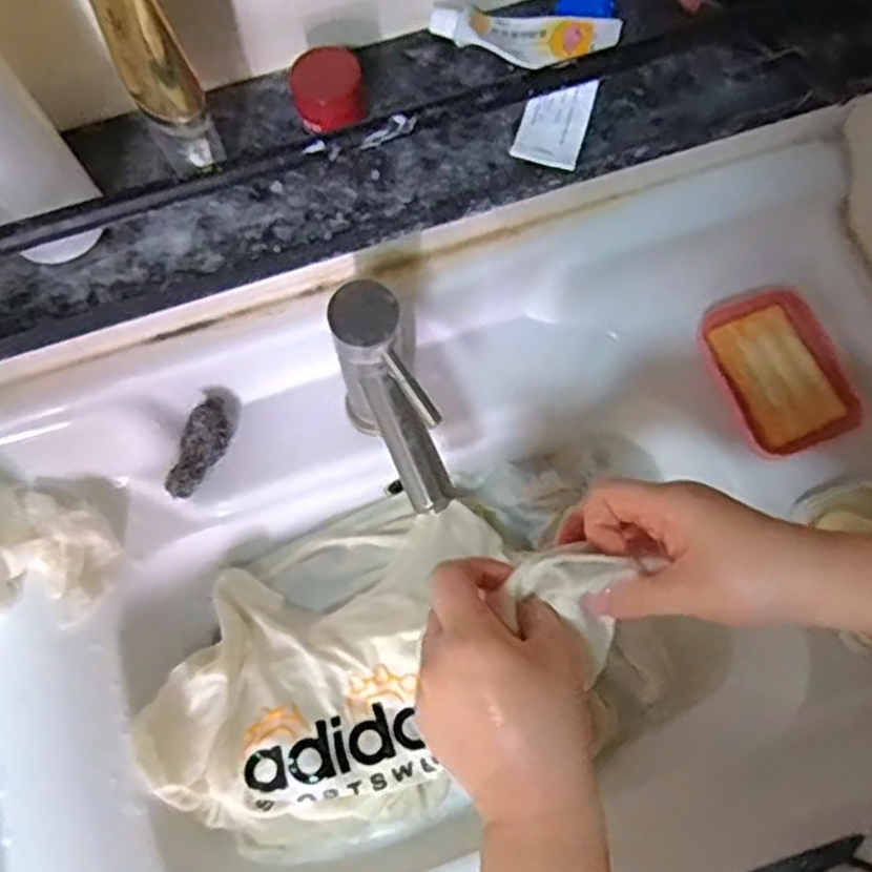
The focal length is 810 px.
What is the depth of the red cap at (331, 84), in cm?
36.5
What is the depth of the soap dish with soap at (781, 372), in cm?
64.4
